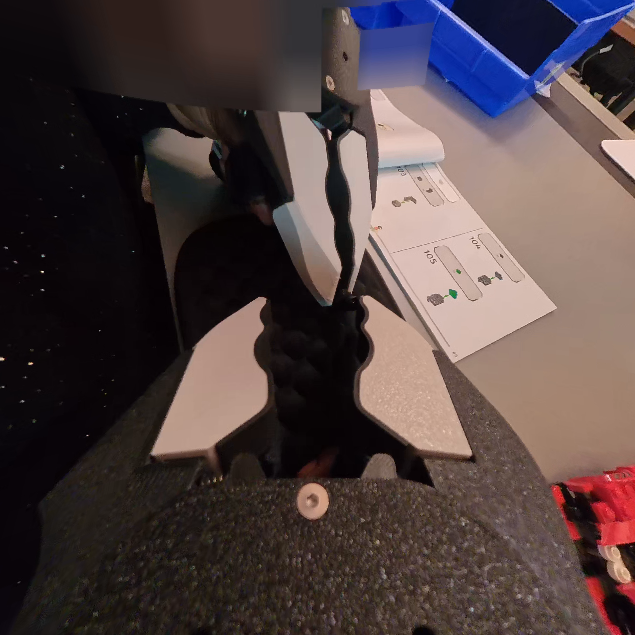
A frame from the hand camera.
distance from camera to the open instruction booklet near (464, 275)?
22.0 cm
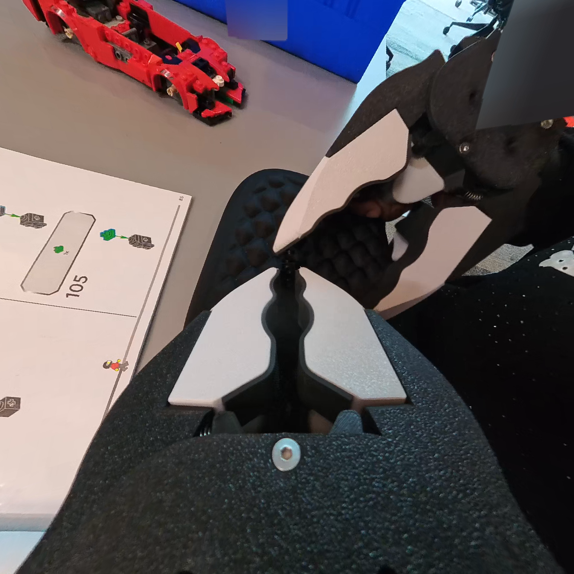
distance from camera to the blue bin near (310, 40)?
27.2 cm
